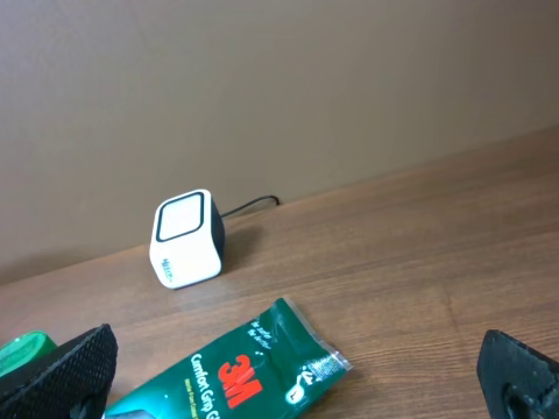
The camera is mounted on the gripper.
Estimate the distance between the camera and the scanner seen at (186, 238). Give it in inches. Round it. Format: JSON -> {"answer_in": 20}
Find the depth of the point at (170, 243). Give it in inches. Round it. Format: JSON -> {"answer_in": 20}
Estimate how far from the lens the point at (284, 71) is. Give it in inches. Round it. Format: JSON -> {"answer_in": 22}
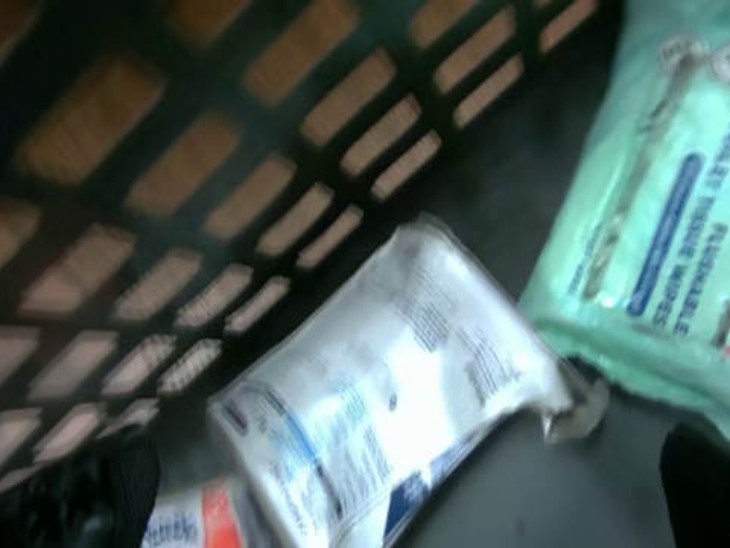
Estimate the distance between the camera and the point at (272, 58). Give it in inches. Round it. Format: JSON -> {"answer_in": 4}
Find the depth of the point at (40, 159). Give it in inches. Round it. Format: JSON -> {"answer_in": 4}
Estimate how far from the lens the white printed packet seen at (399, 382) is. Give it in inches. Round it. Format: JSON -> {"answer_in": 6}
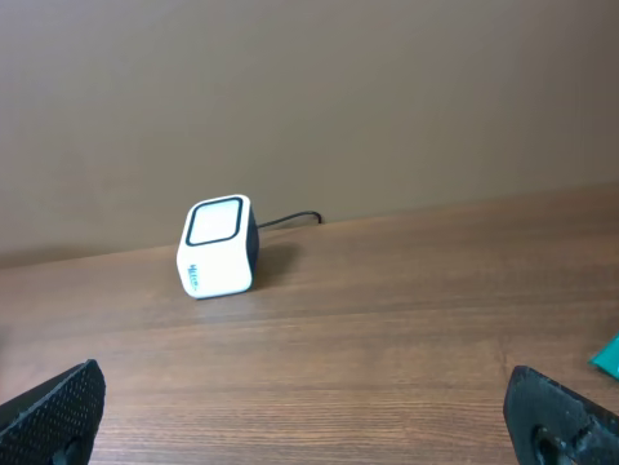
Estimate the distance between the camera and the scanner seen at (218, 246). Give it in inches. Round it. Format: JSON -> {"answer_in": 20}
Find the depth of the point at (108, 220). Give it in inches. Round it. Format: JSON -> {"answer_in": 28}
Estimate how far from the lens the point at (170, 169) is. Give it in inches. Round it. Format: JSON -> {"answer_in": 26}
